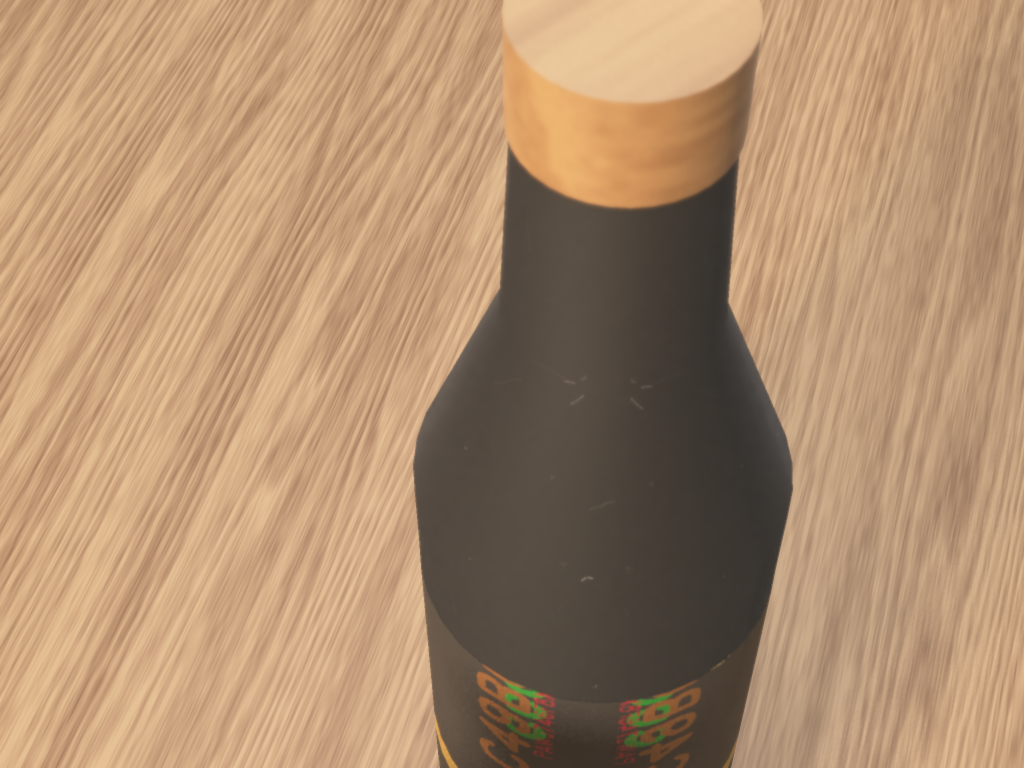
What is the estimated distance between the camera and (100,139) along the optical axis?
51.1cm

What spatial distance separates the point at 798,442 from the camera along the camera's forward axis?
0.45 m

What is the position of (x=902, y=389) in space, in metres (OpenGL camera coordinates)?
(0.102, -0.001, -0.455)

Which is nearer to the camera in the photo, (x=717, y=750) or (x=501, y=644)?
(x=501, y=644)

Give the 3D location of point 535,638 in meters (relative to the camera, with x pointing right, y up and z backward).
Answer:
(0.004, -0.038, -0.263)

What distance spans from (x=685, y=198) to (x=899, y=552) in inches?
9.40

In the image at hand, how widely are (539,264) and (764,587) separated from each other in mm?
81

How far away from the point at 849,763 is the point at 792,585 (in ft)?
0.15

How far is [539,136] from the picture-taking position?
0.20 meters

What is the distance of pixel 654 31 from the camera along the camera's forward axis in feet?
0.65

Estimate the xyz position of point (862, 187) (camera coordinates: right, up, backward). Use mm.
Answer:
(100, 56, -498)

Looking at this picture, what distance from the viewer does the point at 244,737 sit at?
397mm

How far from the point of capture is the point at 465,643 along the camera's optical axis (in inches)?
11.01

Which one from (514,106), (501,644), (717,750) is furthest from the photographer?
(717,750)

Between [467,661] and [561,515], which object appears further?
[467,661]

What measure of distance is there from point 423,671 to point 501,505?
0.540ft

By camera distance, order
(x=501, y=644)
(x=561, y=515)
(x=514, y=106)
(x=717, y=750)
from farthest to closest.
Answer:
(x=717, y=750), (x=501, y=644), (x=561, y=515), (x=514, y=106)

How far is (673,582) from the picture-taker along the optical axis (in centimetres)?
25.3

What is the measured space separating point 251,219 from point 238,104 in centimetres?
4.7

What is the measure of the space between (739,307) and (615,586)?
230 millimetres

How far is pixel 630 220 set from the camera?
208mm

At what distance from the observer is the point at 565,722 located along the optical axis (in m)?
0.28

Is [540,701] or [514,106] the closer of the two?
[514,106]
